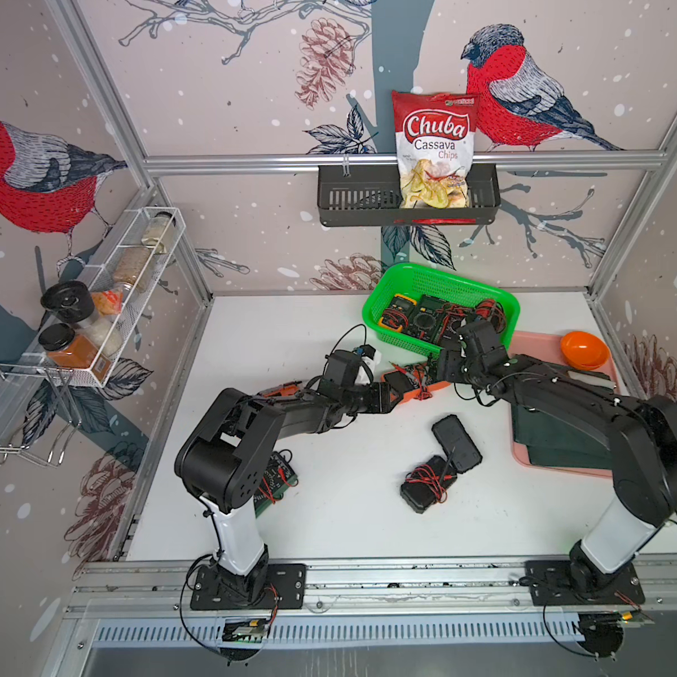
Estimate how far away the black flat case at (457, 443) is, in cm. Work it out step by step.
Edge pixels: (443, 419), (471, 467)
Physical size ≈ 11.4 cm
Size in the image = √((471 − 443)² + (467 − 419)²) = 56 px
Focal length ≈ 410 px
Distance from the camera = focal length × physical size / size in the image = 410 × 11.4 / 56 = 83.5 cm
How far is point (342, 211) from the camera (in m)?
0.945
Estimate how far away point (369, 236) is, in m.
1.154
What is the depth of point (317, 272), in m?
1.231
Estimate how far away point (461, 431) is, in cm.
89.8
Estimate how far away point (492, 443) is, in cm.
92.6
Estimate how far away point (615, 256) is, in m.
1.158
